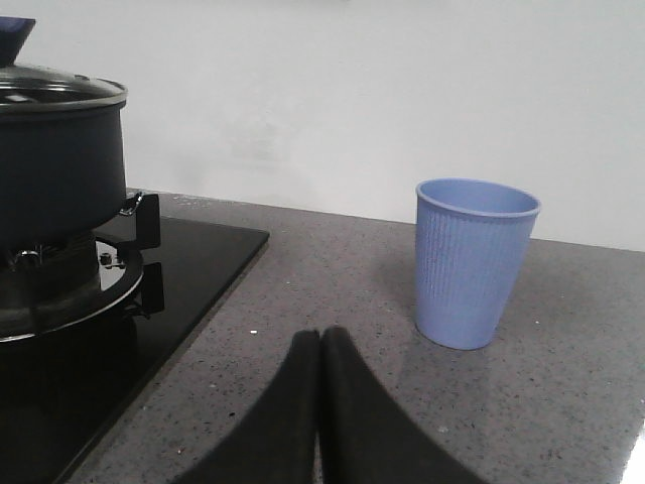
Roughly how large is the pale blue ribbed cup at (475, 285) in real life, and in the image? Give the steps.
Physical size ≈ 12.2 cm
Endpoints: (474, 349), (478, 181)
Apparent size = √((478 - 474)² + (349 - 181)²) = 168 px
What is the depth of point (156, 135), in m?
0.608
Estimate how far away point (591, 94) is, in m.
0.511
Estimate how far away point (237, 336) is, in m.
0.350
